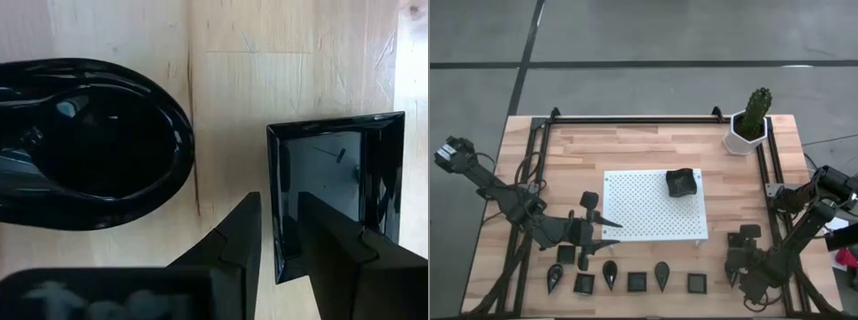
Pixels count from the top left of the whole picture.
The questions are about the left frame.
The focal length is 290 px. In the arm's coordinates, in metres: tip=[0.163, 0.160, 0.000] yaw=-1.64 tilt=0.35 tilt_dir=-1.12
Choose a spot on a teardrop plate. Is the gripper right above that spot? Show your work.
Teardrop plate: at (72, 142)
Where the gripper would land: (283, 205)
Error right in the picture ≈ -0.067 m
Error up in the picture ≈ 0.027 m
Picture right, in the arm's axes = (cos(yaw), sin(yaw)) = (cos(-1.64), sin(-1.64)) = (-0.069, -0.998)
Picture up, in the arm's axes = (-sin(yaw), cos(yaw)) = (0.998, -0.069)
Move = error right × picture right + error up × picture up = -0.067 × (-0.069, -0.998) + 0.027 × (0.998, -0.069) = (0.032, 0.065) m
Goal = tip + move = (0.163, 0.160) + (0.032, 0.065) = (0.195, 0.225) m
Distance to move = √(0.032² + 0.065²) = 0.072 m
Lined up (within 0.02 m)? 0.072 ≥ 0.02, so no
